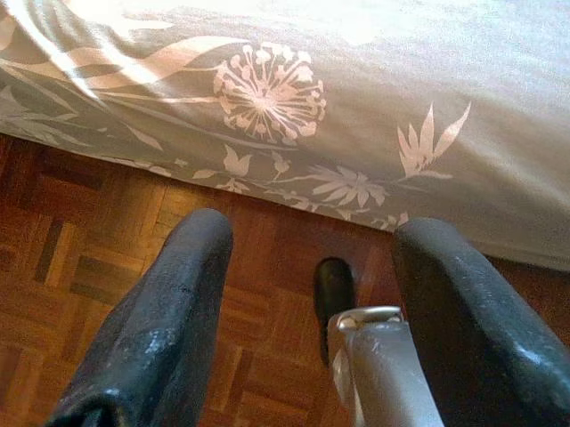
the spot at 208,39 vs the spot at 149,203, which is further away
spot at 149,203
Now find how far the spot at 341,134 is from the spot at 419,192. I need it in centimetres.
9.7
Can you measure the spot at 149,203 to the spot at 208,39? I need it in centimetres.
49.3
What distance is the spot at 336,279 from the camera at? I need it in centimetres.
64.6
